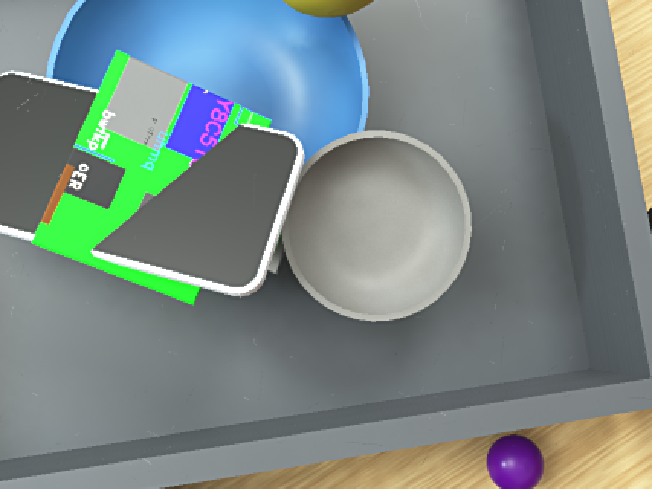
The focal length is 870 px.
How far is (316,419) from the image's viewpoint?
1.415 ft

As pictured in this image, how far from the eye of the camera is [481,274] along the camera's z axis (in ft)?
1.566

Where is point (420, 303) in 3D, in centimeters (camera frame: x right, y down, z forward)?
(4.5, 2.8, 41.6)

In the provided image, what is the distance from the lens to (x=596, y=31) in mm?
419

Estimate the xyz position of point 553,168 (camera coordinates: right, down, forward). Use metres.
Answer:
(0.127, -0.042, 0.486)

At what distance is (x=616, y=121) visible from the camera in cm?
41.6

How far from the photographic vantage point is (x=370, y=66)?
0.481 meters

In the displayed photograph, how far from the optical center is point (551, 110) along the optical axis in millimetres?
478

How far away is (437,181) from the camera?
0.421 metres

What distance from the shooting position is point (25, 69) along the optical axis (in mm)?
463

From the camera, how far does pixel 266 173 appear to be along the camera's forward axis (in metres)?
0.387
